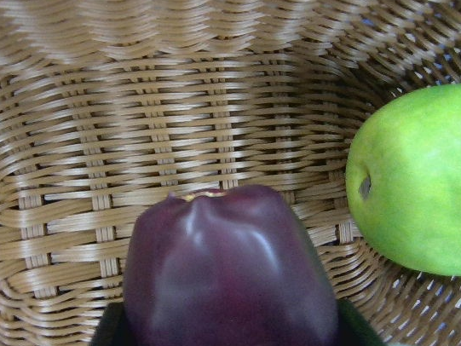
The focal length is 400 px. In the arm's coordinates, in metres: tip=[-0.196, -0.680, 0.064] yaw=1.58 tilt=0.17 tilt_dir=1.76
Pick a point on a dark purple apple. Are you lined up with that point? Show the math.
Dark purple apple: pixel (229, 284)
Going straight down, the gripper lands at: (226, 315)
Offset right in the picture ~ -0.004 m
Offset up in the picture ~ 0.022 m
Picture right, in the arm's axes = (cos(yaw), sin(yaw)) = (cos(1.58), sin(1.58)) = (-0.009, 1.000)
Picture up, in the arm's axes = (-sin(yaw), cos(yaw)) = (-1.000, -0.009)
Move = offset right * picture right + offset up * picture up = -0.004 * (-0.009, 1.000) + 0.022 * (-1.000, -0.009) = (-0.022, -0.004) m
Target = tip + move = (-0.196, -0.680) + (-0.022, -0.004) = (-0.218, -0.684) m
Length of the move = sqrt((-0.022)**2 + (-0.004)**2) = 0.022 m
Lined up (within 0.02 m)? 0.022 >= 0.02, so no
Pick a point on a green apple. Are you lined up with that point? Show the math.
Green apple: pixel (413, 181)
Going straight down, the gripper lands at: (226, 315)
Offset right in the picture ~ 0.072 m
Offset up in the picture ~ 0.053 m
Picture right, in the arm's axes = (cos(yaw), sin(yaw)) = (cos(1.58), sin(1.58)) = (-0.009, 1.000)
Picture up, in the arm's axes = (-sin(yaw), cos(yaw)) = (-1.000, -0.009)
Move = offset right * picture right + offset up * picture up = 0.072 * (-0.009, 1.000) + 0.053 * (-1.000, -0.009) = (-0.054, 0.072) m
Target = tip + move = (-0.196, -0.680) + (-0.054, 0.072) = (-0.250, -0.608) m
Length of the move = sqrt((-0.054)**2 + 0.072**2) = 0.090 m
Lined up (within 0.02 m)? 0.090 >= 0.02, so no
